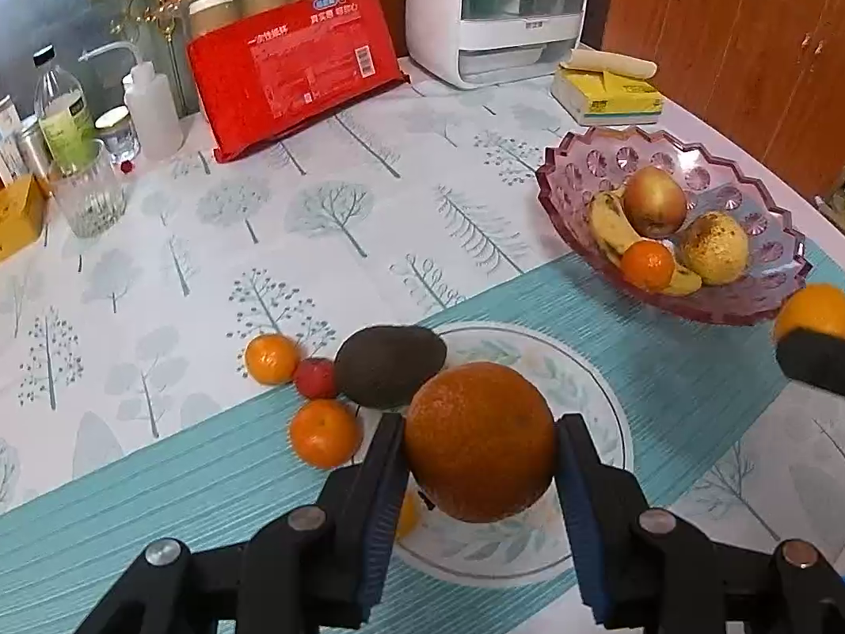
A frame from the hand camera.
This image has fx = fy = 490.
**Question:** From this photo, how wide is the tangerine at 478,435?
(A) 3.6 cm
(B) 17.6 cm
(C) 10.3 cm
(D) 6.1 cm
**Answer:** A

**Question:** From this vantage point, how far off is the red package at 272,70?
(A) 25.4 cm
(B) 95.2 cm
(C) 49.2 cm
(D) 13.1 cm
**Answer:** C

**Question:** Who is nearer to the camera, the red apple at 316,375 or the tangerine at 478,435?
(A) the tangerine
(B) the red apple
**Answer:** A

